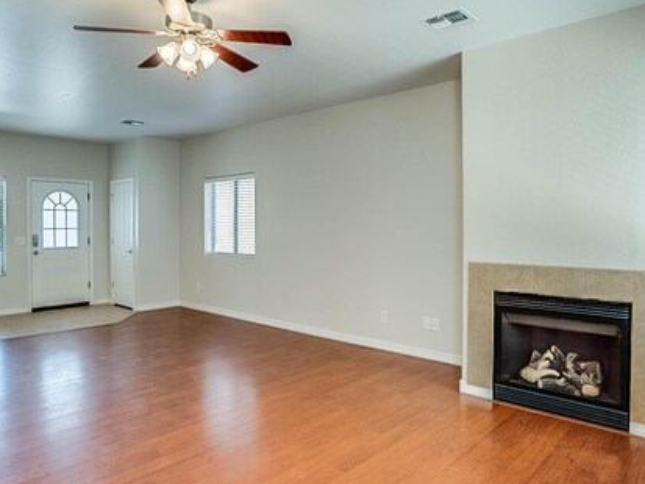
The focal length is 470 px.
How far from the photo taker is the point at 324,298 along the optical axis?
5716 millimetres

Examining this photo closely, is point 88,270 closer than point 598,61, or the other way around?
point 598,61

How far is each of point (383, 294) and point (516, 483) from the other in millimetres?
2696

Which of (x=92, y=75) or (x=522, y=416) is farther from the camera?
(x=92, y=75)

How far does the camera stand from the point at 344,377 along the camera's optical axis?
4264 millimetres

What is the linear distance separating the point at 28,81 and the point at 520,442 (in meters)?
5.03

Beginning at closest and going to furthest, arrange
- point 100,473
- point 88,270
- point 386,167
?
point 100,473 < point 386,167 < point 88,270

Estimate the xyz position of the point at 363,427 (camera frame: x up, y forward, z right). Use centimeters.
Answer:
(-124, 324, 26)

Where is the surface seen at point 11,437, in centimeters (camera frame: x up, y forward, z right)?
(-125, 294, -198)

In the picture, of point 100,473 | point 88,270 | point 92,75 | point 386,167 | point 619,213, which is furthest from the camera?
point 88,270

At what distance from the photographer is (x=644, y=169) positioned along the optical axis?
3.13 meters

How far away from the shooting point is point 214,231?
23.5 feet

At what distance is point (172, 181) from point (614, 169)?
6.19 meters

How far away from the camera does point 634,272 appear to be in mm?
3182

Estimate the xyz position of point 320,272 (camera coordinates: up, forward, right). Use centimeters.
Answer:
(-36, 573, -3)

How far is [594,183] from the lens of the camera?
3.30m

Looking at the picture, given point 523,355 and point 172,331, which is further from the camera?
point 172,331

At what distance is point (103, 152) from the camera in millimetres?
7788

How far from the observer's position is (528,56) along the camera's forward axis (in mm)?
3525

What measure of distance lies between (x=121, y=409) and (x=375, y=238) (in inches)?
118

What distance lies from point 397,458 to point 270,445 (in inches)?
29.8

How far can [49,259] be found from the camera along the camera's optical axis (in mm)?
7195

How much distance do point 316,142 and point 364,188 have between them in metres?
0.92
